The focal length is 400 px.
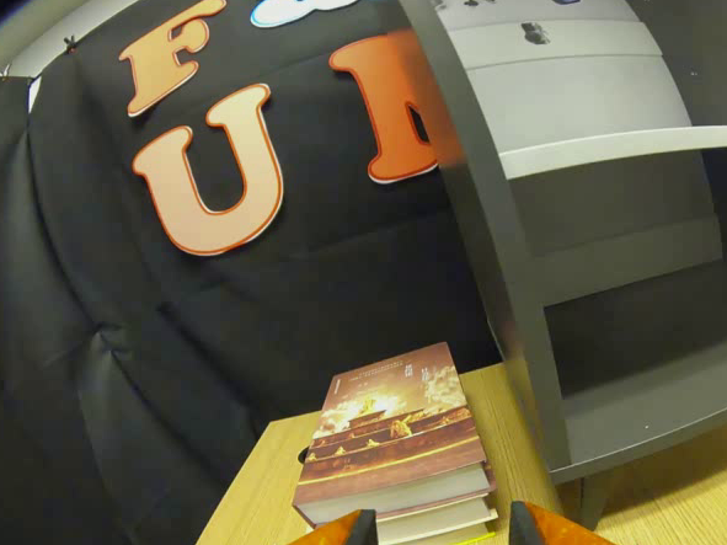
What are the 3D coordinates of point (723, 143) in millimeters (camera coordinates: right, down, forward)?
(190, -97, 139)

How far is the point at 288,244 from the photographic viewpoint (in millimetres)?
658

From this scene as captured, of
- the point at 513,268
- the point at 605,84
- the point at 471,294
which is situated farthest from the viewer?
the point at 471,294

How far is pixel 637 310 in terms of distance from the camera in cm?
33.8

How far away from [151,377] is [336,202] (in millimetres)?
546

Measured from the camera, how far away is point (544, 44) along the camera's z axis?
0.388 metres

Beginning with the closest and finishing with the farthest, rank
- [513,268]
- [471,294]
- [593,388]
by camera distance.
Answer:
[513,268] → [593,388] → [471,294]

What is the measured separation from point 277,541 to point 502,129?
59.3 cm

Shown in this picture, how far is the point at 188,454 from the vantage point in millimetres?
705

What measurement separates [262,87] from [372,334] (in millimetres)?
533

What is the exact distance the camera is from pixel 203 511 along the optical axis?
0.651m

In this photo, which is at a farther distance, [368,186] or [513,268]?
[368,186]

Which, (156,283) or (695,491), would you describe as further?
(156,283)

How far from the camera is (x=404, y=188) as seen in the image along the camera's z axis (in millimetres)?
602

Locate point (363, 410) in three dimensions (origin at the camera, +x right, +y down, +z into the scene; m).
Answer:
(-0.003, 0.152, 0.363)

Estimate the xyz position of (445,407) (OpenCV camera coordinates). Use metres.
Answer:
(0.070, 0.134, 0.318)

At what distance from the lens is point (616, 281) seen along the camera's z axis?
0.419 m

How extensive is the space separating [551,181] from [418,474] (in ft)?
1.271

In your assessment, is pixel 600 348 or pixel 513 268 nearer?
pixel 513 268

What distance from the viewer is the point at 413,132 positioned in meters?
0.582

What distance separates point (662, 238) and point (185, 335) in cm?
84.5

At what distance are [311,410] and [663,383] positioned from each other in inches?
25.11

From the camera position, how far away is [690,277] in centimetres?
36.6
